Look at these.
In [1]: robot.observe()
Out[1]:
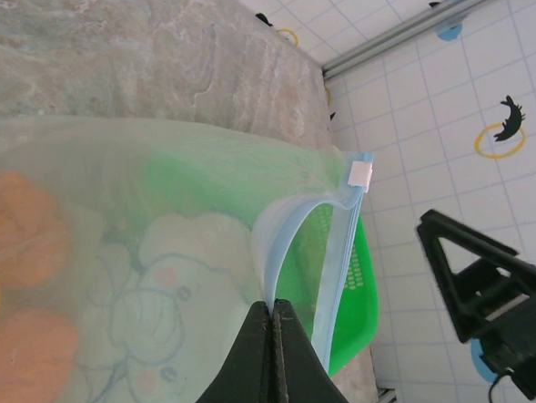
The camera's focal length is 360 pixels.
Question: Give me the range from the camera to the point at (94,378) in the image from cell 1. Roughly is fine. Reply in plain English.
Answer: The point at (94,378) in the image from cell 1 has a depth from the camera of 26 cm.

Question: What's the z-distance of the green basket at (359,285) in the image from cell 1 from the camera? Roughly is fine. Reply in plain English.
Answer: The green basket at (359,285) in the image from cell 1 sits 52 cm from the camera.

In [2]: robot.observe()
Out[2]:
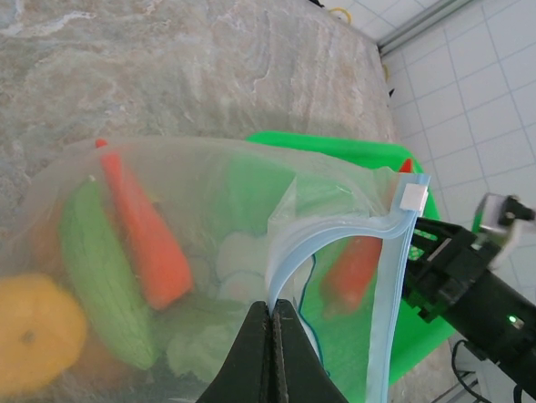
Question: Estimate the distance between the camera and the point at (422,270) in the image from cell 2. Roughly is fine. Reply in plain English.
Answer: Looking through the camera, the point at (422,270) in the image from cell 2 is about 29 cm away.

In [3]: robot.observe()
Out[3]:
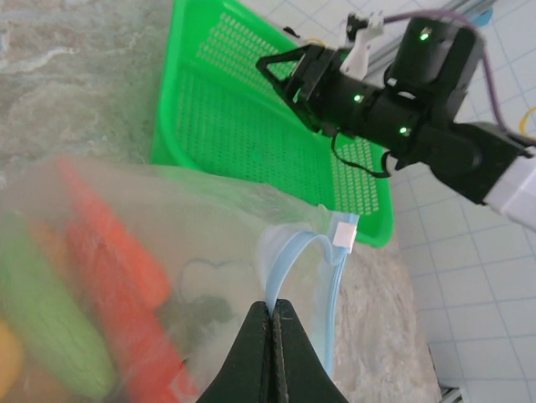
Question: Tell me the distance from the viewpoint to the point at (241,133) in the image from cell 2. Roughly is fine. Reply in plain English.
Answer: The point at (241,133) in the image from cell 2 is at a depth of 45 cm.

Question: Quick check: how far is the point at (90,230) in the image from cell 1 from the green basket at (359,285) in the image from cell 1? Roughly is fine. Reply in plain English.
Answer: As the crow flies, the point at (90,230) in the image from cell 1 to the green basket at (359,285) in the image from cell 1 is 38 cm.

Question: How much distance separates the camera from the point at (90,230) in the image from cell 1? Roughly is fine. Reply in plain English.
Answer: The camera is separated from the point at (90,230) in the image from cell 1 by 30 cm.

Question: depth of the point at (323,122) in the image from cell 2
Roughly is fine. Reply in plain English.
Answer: The point at (323,122) in the image from cell 2 sits 58 cm from the camera.

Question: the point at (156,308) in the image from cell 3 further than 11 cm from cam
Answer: Yep

